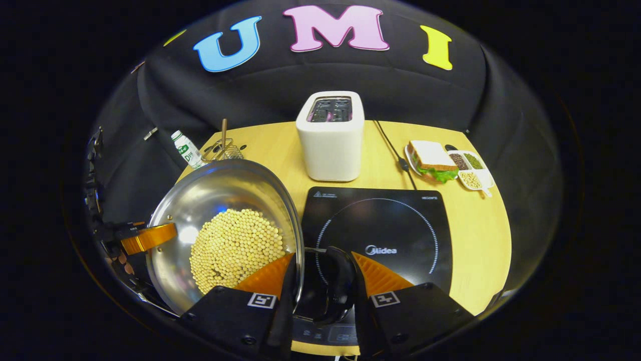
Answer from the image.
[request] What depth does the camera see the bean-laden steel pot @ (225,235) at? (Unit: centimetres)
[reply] 19.9cm
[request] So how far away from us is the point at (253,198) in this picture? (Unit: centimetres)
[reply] 20.9cm
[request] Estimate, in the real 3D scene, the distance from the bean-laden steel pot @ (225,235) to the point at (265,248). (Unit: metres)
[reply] 0.076m
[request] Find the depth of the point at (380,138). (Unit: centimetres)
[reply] 49.1cm
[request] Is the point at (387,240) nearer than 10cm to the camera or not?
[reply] Nope
